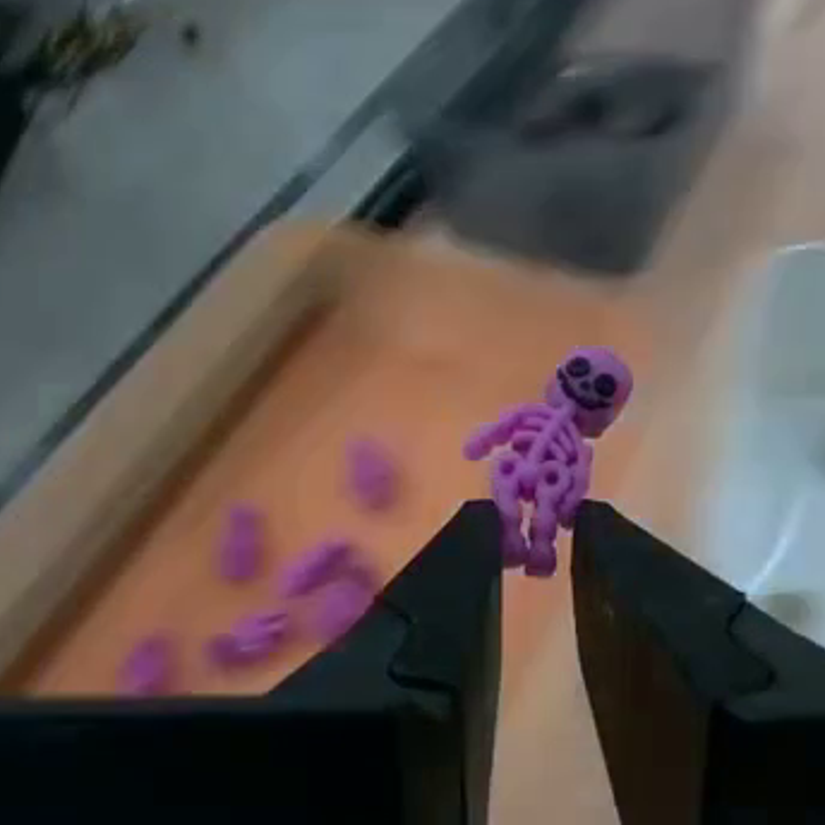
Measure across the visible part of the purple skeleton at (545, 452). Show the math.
Physical size ≈ 1.6 cm
Edges: (482, 425), (590, 471)
Size in the image = √((590 − 482)² + (471 − 425)²) = 117 px
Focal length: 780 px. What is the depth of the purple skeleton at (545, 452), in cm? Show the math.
Distance = focal length × physical size ÷ size in the image = 780 × 1.6 ÷ 117 = 10.7 cm
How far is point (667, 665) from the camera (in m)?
0.068
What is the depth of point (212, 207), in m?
1.912
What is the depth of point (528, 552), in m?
0.103
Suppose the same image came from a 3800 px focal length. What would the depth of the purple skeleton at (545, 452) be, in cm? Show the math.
Distance = focal length × physical size ÷ size in the image = 3800 × 1.6 ÷ 117 = 52.0 cm
